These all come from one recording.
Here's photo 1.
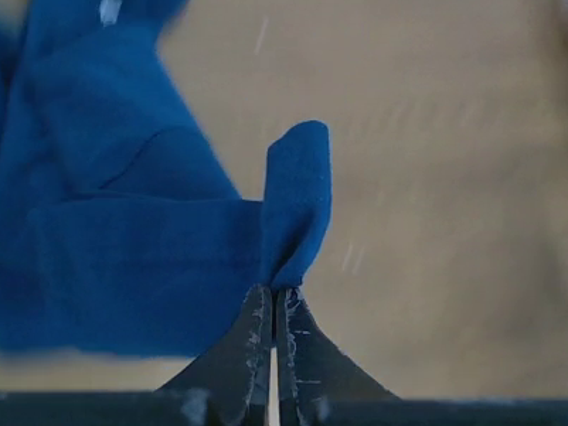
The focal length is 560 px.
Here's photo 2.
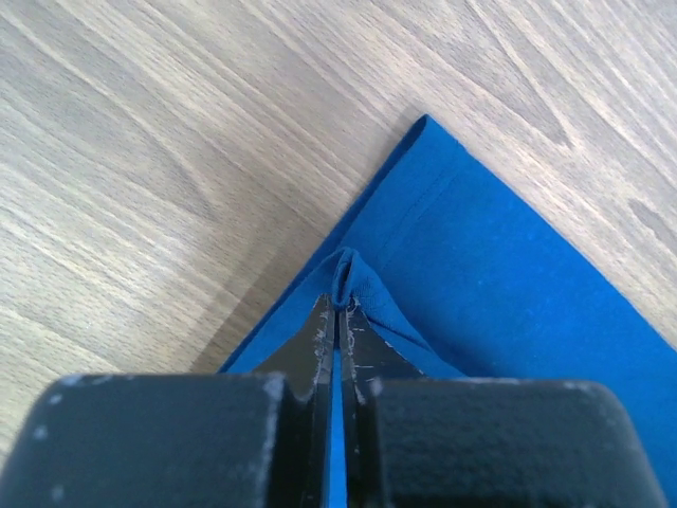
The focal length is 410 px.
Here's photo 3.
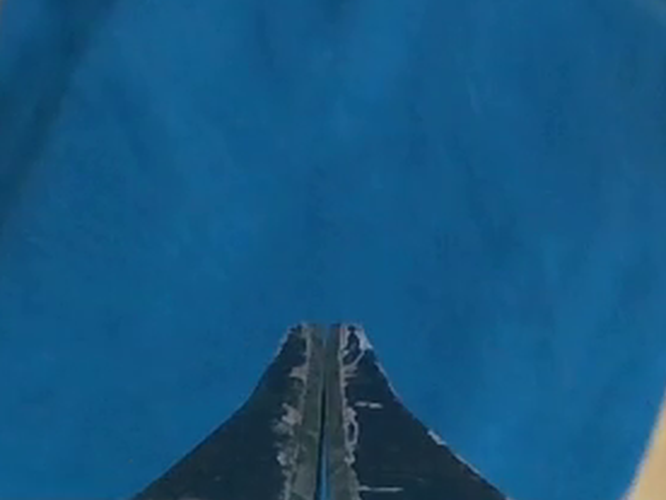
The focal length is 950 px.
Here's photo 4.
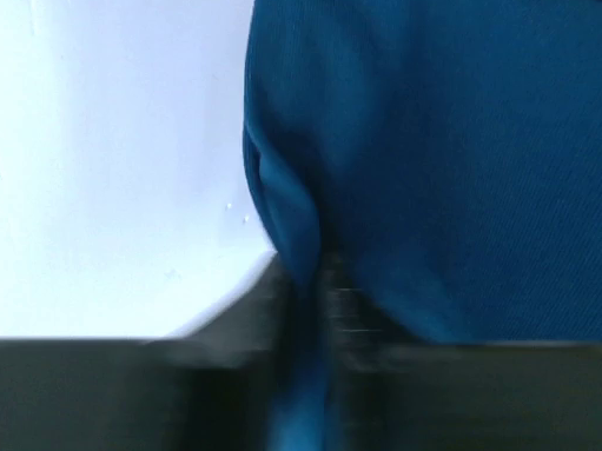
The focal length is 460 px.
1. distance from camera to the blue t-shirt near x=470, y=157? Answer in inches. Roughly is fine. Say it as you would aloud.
Five inches
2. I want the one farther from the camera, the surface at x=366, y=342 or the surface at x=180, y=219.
The surface at x=180, y=219
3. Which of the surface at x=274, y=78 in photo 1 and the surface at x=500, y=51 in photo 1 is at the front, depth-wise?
The surface at x=274, y=78 in photo 1
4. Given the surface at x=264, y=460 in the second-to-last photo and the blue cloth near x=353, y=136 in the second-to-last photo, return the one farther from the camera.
The blue cloth near x=353, y=136 in the second-to-last photo
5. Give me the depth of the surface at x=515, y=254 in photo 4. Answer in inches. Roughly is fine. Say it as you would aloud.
Five inches
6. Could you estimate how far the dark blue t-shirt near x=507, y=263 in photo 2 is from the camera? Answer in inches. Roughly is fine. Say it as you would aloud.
Eight inches
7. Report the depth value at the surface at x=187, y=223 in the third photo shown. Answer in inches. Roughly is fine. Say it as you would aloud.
Nine inches
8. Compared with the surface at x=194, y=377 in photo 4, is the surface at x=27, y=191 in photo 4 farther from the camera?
Yes
